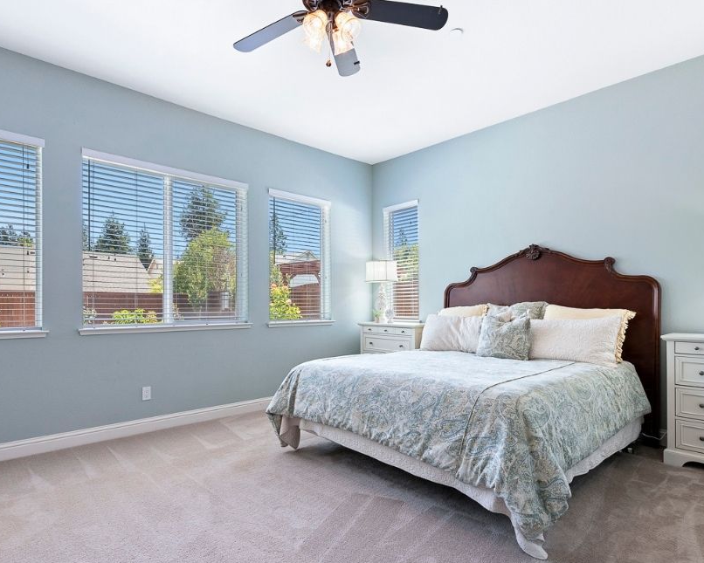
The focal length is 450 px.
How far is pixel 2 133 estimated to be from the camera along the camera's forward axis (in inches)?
121

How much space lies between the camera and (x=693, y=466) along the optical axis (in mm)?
2753

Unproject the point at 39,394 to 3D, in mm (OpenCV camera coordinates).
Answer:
(-2186, 794, 3119)

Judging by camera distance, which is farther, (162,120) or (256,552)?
(162,120)

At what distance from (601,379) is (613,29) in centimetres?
217

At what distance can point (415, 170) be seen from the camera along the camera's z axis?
5.07 metres

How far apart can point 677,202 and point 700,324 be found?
2.89 feet

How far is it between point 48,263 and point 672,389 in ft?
14.2

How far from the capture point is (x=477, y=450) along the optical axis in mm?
1982

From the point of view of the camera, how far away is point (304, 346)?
15.5ft

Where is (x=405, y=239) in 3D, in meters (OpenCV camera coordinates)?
(0.62, -0.47, 5.18)

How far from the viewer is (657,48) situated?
3099 mm

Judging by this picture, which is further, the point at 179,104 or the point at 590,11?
the point at 179,104

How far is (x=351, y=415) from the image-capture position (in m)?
2.62

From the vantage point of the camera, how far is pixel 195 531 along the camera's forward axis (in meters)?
2.03

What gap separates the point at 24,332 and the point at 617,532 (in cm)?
370

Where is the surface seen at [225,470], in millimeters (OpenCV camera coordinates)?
(-796, 1195, 2775)

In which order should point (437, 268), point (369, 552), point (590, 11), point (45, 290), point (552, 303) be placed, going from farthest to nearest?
1. point (437, 268)
2. point (552, 303)
3. point (45, 290)
4. point (590, 11)
5. point (369, 552)

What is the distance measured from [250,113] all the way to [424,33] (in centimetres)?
182

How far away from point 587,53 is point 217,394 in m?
3.94

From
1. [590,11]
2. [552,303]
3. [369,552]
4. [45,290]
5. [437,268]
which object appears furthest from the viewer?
[437,268]

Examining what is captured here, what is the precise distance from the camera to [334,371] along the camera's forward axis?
9.34 ft

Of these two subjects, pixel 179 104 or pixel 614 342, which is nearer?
pixel 614 342
